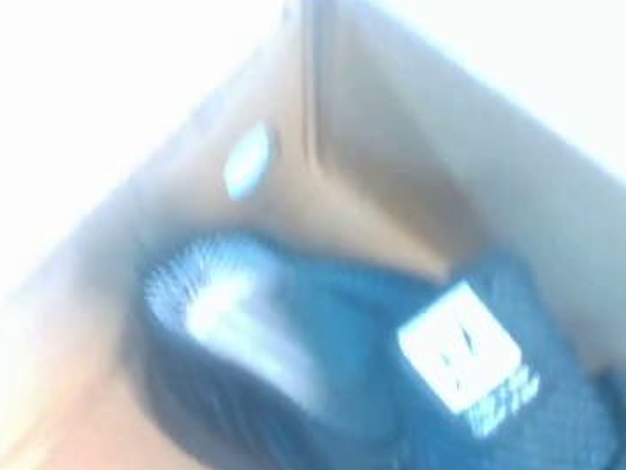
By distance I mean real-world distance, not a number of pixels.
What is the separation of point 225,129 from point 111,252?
0.056 meters

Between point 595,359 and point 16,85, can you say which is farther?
point 16,85

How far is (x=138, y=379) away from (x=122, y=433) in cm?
2.2

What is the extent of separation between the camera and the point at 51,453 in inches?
15.57

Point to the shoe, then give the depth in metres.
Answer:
[401,398], 0.311 metres

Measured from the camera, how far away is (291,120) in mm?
393

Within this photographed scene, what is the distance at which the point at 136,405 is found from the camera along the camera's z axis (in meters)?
0.404

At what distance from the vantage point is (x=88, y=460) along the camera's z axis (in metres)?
0.395

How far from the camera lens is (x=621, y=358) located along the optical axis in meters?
0.364

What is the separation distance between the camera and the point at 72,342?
36.7 cm

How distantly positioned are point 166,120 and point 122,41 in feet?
0.536

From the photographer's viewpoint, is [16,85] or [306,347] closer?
[306,347]

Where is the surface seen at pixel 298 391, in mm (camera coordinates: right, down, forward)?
(-4, 47, 315)

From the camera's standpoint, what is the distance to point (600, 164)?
0.307 metres

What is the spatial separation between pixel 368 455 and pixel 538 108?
4.49 inches

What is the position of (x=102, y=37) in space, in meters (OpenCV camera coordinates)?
(-0.094, -0.088, 0.474)

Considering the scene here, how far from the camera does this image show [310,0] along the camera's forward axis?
344 millimetres

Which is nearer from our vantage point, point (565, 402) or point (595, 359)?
point (565, 402)
